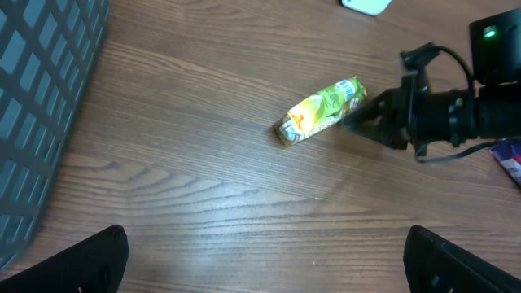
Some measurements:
What's the distance from the claw tips to the barcode seen at [346, 85]? [centimeters] 33.3 cm
Relative to the gripper, how far over to the left or right is the green packet seen at [319, 112]? [centimeters] 7.8 cm to the right
At what distance from the camera does the green packet seen at [319, 112] appear? [centimeters] 35.3 cm
